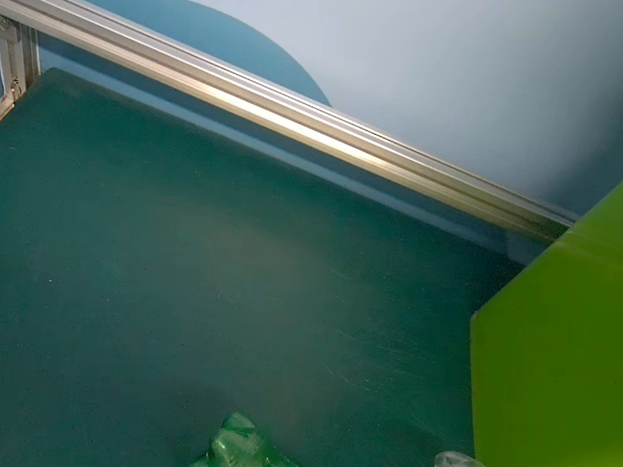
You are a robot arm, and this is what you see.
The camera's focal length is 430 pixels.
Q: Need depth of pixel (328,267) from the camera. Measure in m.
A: 0.463
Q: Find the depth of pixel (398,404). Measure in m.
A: 0.394
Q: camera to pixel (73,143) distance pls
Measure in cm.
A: 41.5
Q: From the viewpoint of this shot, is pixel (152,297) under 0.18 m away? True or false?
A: False
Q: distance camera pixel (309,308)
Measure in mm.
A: 417
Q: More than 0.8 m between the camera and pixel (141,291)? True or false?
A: False
